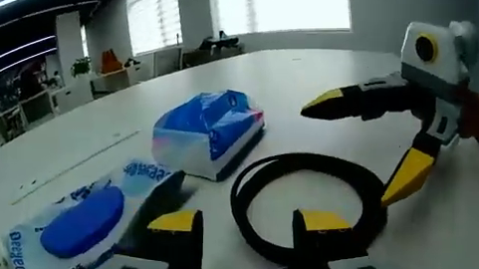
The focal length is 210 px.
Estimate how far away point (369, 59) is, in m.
0.933
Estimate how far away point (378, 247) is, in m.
0.110
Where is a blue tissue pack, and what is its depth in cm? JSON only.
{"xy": [206, 134], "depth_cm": 20.5}
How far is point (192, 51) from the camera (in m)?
2.490
